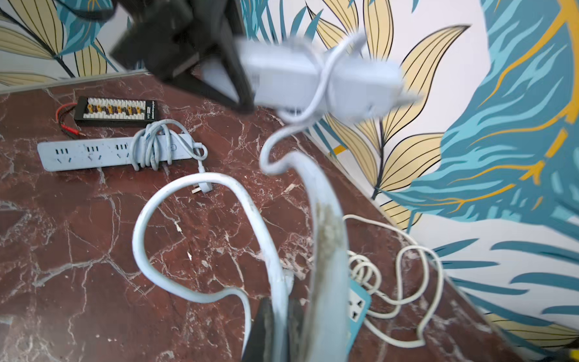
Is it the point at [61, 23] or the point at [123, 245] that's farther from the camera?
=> point at [61, 23]
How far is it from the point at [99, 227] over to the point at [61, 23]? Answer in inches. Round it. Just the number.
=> 18
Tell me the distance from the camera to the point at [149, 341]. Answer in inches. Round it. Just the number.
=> 11
